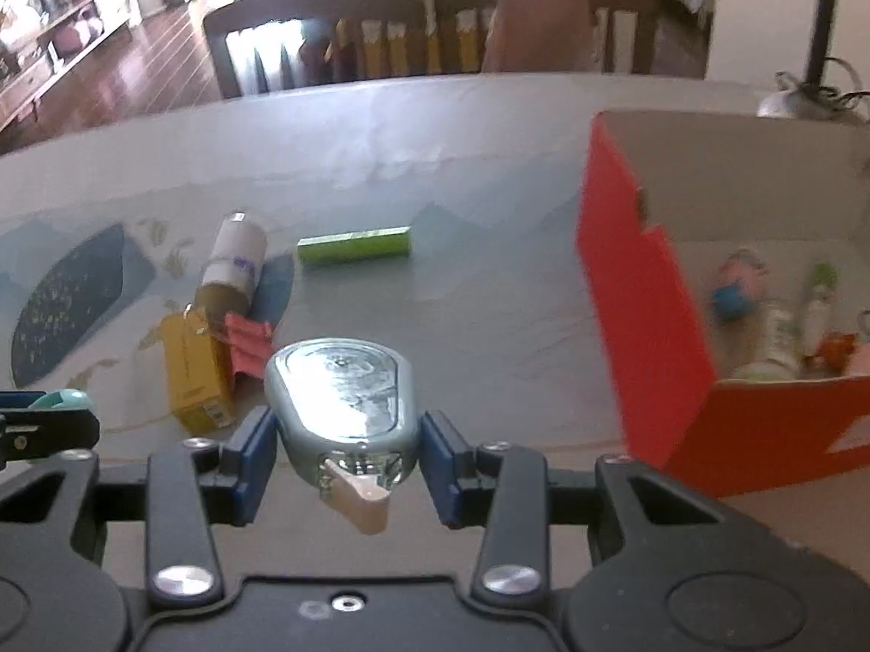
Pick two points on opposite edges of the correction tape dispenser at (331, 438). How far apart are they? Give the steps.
True span ≈ 3.1 cm
Opposite edges: (284, 444), (418, 427)
Span in the image = √((418 − 284)² + (444 − 427)²) = 135 px
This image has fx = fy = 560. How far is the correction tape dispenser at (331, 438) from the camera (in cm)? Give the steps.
Depth = focal length × true span / span in the image = 560 × 3.1 / 135 = 12.9 cm
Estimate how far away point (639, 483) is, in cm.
7.7
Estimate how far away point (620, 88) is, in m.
0.53
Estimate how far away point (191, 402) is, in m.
0.28
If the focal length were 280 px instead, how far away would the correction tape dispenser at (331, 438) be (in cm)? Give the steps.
Depth = focal length × true span / span in the image = 280 × 3.1 / 135 = 6.4 cm
